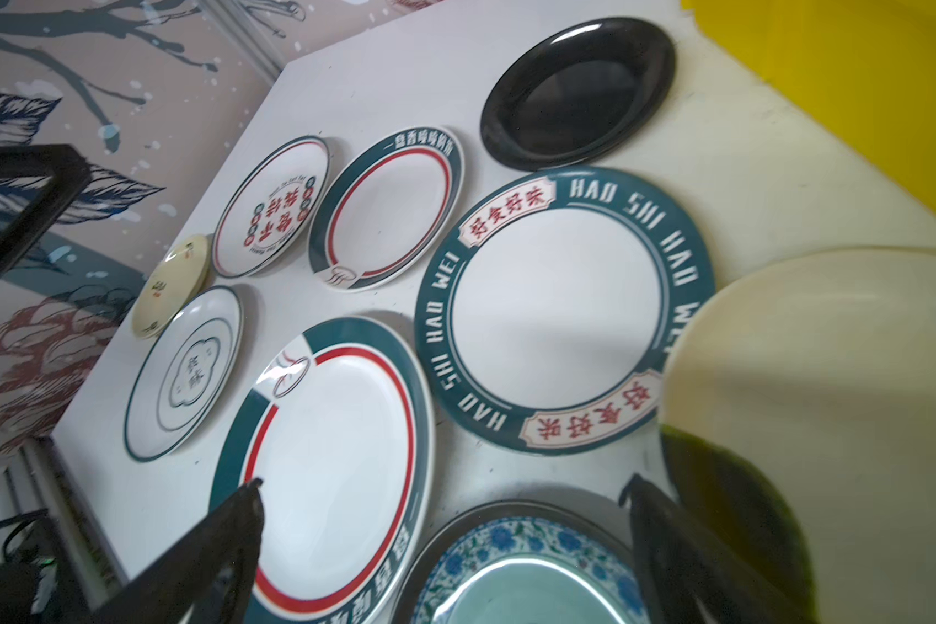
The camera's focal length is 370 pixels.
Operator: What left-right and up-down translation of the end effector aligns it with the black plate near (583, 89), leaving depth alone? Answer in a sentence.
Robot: The offset is 11.6 centimetres to the right and 8.6 centimetres up.
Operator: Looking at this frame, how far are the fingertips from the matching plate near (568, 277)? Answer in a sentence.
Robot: I'd put it at 17.9 centimetres.
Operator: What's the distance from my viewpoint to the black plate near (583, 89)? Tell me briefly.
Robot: Maybe 30.6 centimetres.
